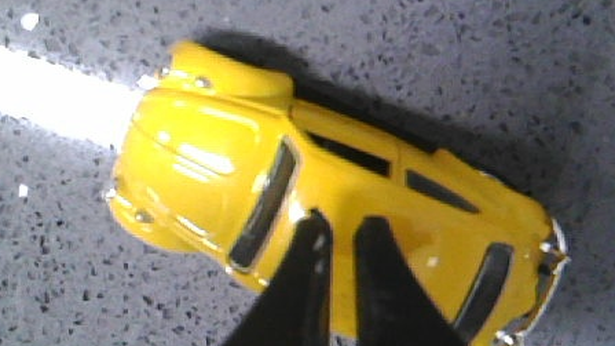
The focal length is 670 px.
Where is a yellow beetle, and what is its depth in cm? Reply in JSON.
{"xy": [227, 159], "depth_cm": 13.9}
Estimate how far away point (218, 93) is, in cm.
14.6
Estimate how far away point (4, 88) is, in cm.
16.8
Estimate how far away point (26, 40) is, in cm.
16.7
